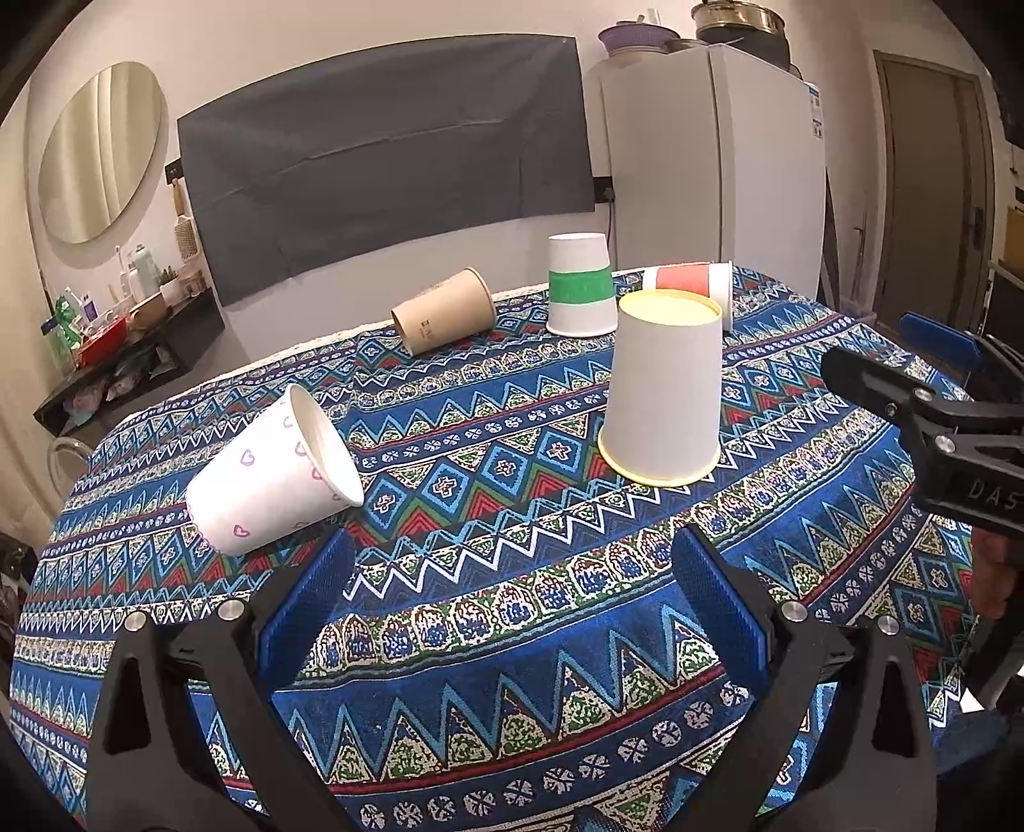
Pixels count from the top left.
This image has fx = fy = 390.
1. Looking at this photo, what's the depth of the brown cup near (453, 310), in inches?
13.9 in
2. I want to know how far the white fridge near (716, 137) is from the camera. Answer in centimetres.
62.7 cm
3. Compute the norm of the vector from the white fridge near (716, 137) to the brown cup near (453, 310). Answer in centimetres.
79.5 cm
